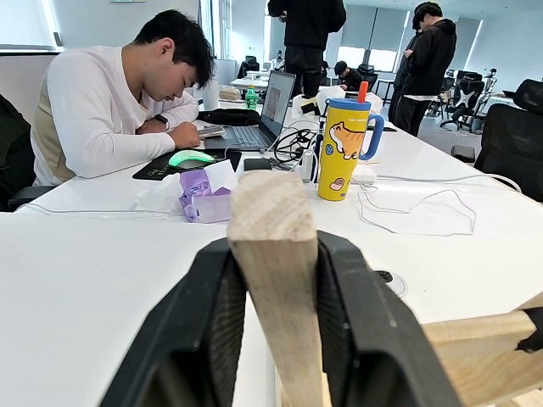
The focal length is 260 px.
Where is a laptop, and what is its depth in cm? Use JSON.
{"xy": [238, 137], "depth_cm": 95.1}
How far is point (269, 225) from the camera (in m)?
0.07
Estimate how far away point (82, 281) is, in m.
0.35
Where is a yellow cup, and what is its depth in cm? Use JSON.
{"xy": [348, 119], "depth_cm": 50.5}
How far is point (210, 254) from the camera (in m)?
0.07
